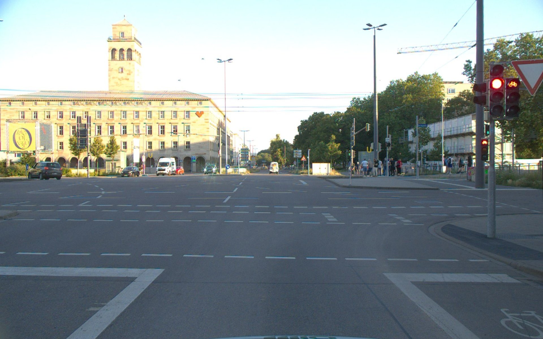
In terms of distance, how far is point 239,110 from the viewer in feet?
127

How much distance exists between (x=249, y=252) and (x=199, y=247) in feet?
3.35

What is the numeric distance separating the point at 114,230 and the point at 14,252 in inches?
110

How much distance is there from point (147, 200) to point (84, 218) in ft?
18.7

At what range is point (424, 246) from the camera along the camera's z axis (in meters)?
9.02

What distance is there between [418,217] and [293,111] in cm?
2633

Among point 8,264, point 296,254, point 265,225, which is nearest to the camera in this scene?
point 8,264

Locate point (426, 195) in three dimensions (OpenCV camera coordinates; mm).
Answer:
(6799, 1223, 20629)

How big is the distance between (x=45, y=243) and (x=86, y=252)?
132 centimetres

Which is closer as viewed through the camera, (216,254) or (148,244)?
(216,254)

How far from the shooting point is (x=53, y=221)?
12.0 m

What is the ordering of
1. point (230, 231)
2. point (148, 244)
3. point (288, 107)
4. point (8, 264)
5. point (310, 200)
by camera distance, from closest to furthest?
point (8, 264)
point (148, 244)
point (230, 231)
point (310, 200)
point (288, 107)

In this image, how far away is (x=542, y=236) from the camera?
998 cm

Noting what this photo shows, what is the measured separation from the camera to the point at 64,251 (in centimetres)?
799

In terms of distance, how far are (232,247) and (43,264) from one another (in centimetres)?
314

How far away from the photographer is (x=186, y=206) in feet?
52.6

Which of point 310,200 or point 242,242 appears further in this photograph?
point 310,200

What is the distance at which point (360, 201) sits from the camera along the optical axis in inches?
721

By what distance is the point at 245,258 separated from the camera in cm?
761

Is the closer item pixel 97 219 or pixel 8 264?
pixel 8 264

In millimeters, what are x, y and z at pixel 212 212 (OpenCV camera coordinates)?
(-2019, 1377, 14453)

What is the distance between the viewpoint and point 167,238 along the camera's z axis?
9.40 m

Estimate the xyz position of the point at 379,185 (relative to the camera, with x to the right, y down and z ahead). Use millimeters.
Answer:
(5751, 1007, 25487)
